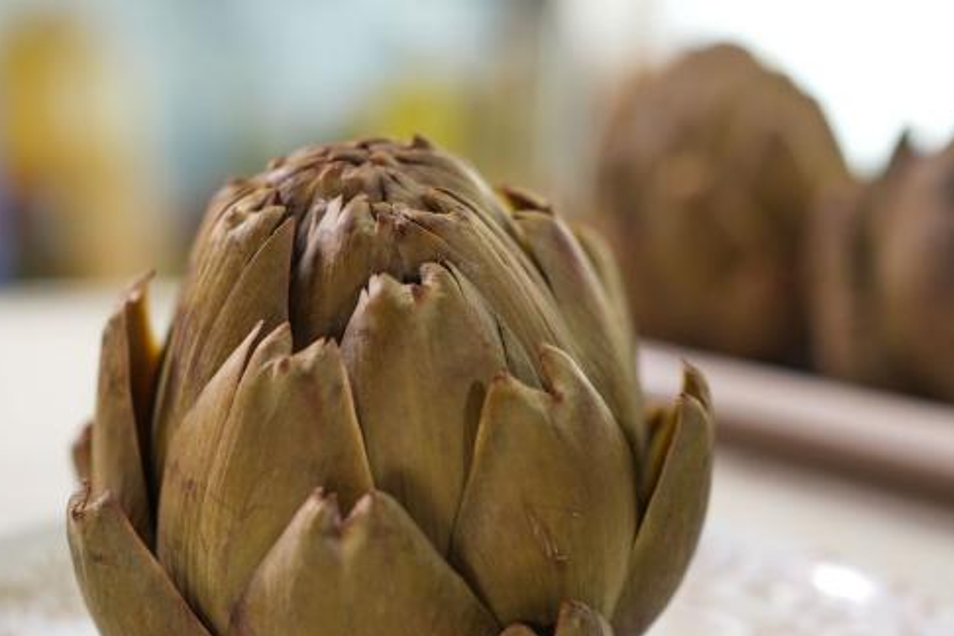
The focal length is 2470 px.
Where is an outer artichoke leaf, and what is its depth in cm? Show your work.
Location: (260, 470)
Edges: (185, 587), (334, 344)
Size in the image = √((334 − 185)² + (587 − 344)²) = 285 px
True size ≈ 4.8 cm
Depth = focal length × true size ÷ size in the image = 2470 × 4.8 ÷ 285 = 41.6 cm
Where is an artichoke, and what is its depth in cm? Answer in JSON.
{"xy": [387, 470], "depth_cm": 41.5}
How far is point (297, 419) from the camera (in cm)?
41.3
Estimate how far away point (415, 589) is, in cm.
40.7
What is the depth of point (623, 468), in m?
0.43
